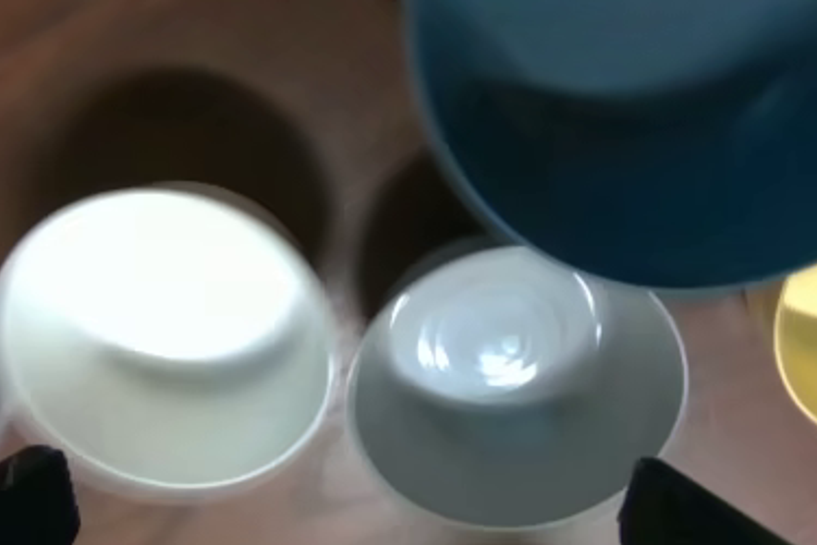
Operator: The dark blue bowl at 724,46, relative to the gripper: left side or right side?
Robot: right
Operator: in my own camera frame should I move up or down so I'm pointing straight at the dark blue bowl at 724,46
Robot: up
Operator: If the hand keeps moving straight where it points, how far until the fingertips are level with the dark blue bowl at 724,46 (centimeters)?
Robot: approx. 18.1 centimetres
